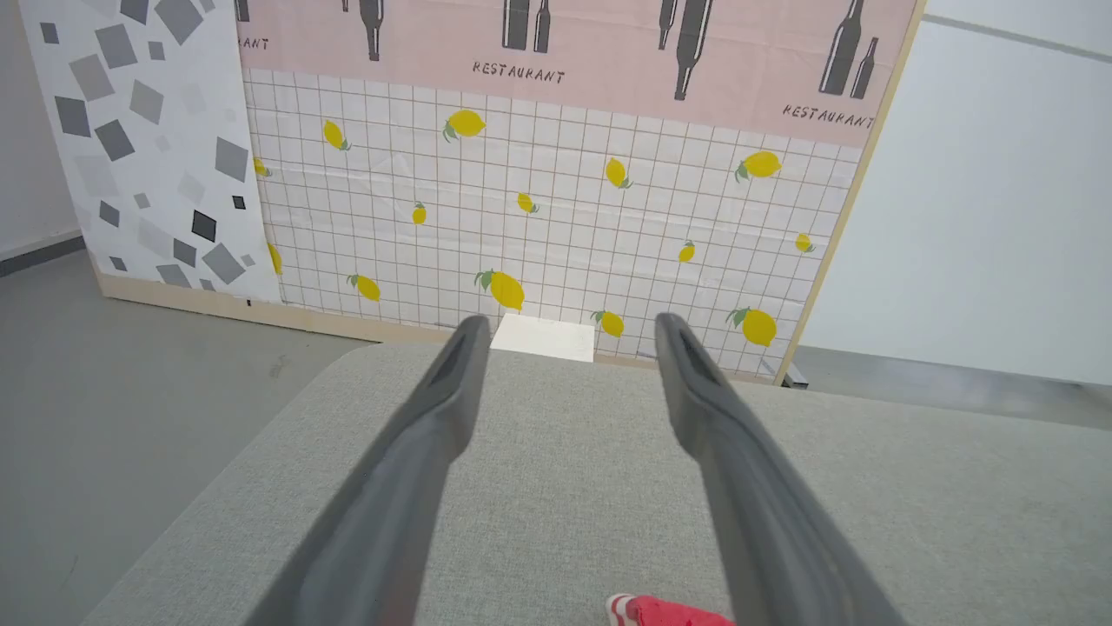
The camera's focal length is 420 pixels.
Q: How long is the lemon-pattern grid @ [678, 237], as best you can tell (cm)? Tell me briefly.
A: Lengthwise, the lemon-pattern grid @ [678, 237] comes in at around 126cm.
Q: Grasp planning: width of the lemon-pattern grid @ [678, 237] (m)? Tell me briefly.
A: For the lemon-pattern grid @ [678, 237], the width is 0.47m.
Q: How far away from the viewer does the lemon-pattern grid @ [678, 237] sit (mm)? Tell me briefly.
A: The lemon-pattern grid @ [678, 237] sits 914mm from the camera.
